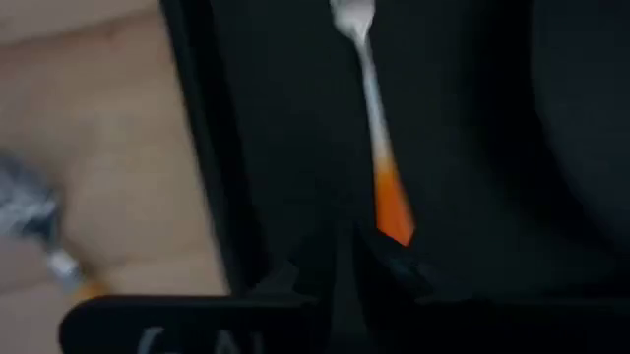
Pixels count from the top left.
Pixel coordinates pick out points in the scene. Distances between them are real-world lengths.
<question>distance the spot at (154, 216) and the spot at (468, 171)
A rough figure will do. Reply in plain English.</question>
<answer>Somewhere around 18 centimeters.</answer>
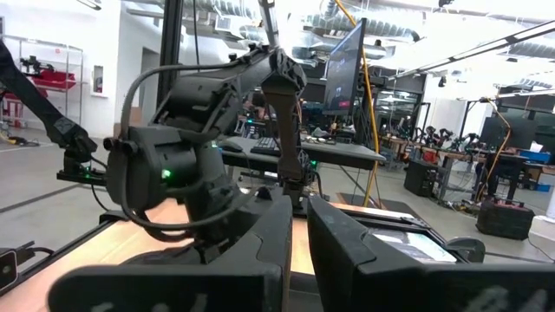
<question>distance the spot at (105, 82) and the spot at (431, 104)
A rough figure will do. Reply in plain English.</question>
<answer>Somewhere around 554 centimeters.</answer>
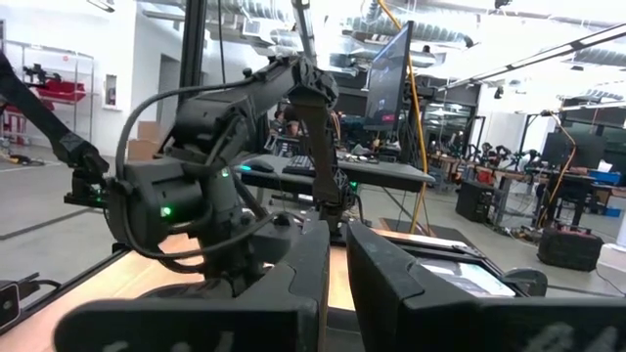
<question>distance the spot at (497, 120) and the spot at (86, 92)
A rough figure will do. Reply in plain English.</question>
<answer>Somewhere around 606 centimeters.</answer>
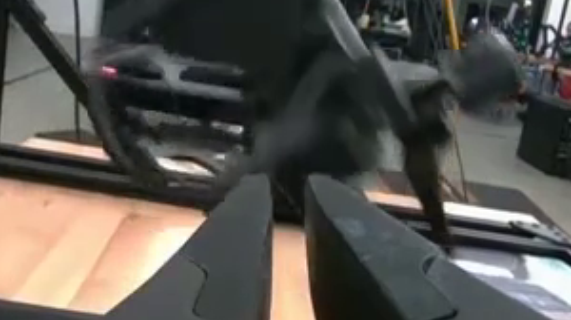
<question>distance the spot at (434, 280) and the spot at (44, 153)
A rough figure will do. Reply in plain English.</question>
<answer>Somewhere around 77 centimeters.</answer>
